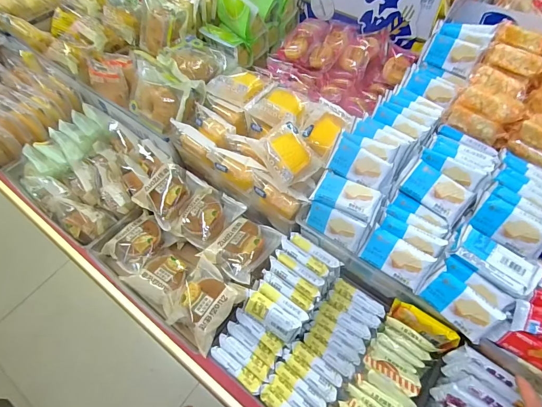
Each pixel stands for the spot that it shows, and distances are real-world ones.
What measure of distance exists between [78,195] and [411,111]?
2.145 feet

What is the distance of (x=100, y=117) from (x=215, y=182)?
0.341 m

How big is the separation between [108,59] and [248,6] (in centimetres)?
34.3

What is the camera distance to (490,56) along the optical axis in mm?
563

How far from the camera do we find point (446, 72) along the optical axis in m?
0.624

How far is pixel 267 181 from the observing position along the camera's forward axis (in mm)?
574

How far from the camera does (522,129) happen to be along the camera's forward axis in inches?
20.13

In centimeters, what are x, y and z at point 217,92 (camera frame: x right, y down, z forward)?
(-10.7, -22.4, 67.8)

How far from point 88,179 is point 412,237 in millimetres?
623

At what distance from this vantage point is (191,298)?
0.540 meters

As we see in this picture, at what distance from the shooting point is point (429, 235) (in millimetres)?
477

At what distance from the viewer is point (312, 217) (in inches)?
20.89

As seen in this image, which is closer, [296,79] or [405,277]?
[405,277]

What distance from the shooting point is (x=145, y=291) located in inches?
24.04

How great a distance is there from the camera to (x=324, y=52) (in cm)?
74.9

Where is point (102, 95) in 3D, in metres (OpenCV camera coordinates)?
(-0.373, -0.239, 0.750)

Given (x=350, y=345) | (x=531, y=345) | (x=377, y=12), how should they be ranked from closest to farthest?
(x=531, y=345), (x=350, y=345), (x=377, y=12)

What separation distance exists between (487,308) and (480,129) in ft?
0.898

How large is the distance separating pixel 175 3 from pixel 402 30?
501mm

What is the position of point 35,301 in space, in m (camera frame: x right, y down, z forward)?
(-0.985, 0.412, 1.414)

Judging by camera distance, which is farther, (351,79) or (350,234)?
(351,79)

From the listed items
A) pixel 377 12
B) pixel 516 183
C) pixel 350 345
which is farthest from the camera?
pixel 377 12

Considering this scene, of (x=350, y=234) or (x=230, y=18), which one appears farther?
(x=230, y=18)
